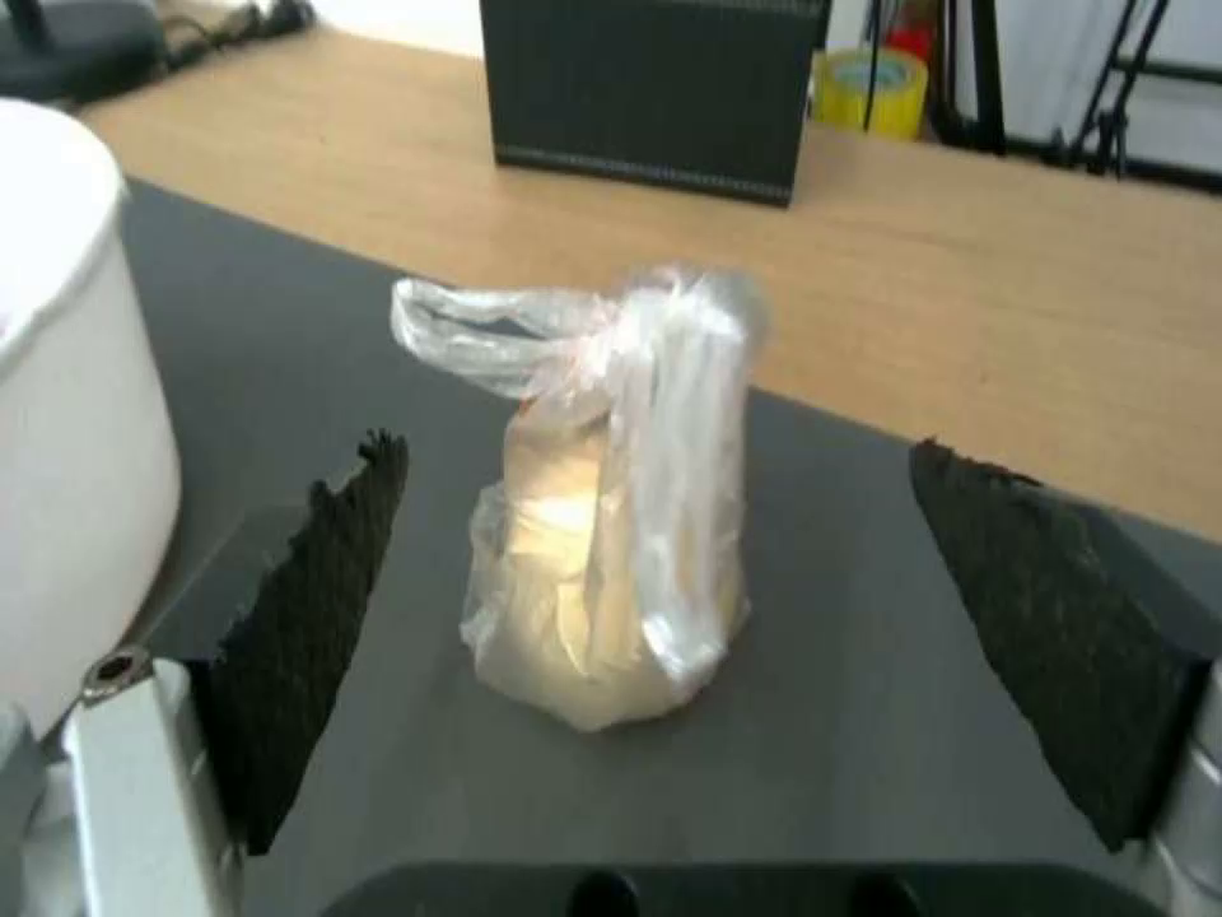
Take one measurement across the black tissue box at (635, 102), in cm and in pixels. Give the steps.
Actual span: about 18.4 cm
Opposite edges: (490, 102), (805, 102)
Span in the image = 805 - 490 = 315 px
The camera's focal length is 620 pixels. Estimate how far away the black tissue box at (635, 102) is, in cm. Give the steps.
Depth = focal length * actual span / span in the image = 620 * 18.4 / 315 = 36.2 cm
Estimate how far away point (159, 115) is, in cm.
44.6
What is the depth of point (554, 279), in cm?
31.3
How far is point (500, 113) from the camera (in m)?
0.378
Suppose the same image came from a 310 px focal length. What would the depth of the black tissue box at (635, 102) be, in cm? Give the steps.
Depth = focal length * actual span / span in the image = 310 * 18.4 / 315 = 18.1 cm
